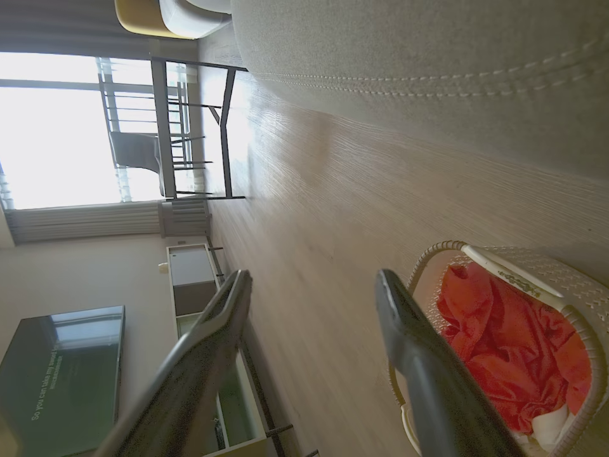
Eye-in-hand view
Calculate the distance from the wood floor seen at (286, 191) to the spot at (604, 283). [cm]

109.4

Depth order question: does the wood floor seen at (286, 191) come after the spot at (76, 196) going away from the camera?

no

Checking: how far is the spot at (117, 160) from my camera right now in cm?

349.4

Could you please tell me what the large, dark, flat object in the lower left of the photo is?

A television screen

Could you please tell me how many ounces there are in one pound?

16 ounces

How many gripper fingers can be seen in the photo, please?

Two fingers

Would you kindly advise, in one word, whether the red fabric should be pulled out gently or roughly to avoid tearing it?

Gently

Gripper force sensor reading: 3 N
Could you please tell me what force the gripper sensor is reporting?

The gripper force sensor is reporting 3 N.

